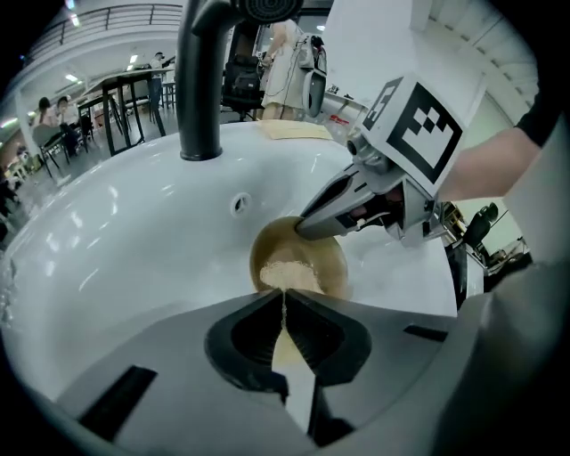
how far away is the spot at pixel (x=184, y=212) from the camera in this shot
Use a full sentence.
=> The spot at pixel (x=184, y=212) is at a depth of 9.2 cm.
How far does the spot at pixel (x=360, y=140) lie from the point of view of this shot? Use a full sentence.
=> From where the picture was taken, the spot at pixel (x=360, y=140) is about 11.2 cm away.
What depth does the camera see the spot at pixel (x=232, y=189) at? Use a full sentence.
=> The z-distance from the camera to the spot at pixel (x=232, y=189) is 12.4 cm.
